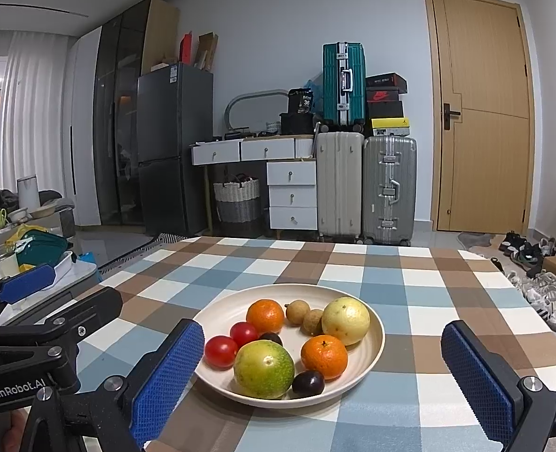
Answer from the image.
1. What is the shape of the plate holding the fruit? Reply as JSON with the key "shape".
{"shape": "round"}
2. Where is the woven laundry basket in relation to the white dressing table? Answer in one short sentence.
The woven basket is under the dressing table.
3. the depth at the checked tablecloth at (356, 444)?
0.6 feet
4. Work out how far the checked tablecloth at (356, 444) is from the pale yellow fruit at (346, 320).
0.4 feet
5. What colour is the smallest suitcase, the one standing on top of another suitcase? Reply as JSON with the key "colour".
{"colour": "green"}
6. What distance separates the pale yellow fruit at (346, 320) from the camera?
0.9 feet
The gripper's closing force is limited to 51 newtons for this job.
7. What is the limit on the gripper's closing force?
51 newtons
8. Please report the distance between the lens and the whole green-yellow fruit at (263, 369).
0.7 feet
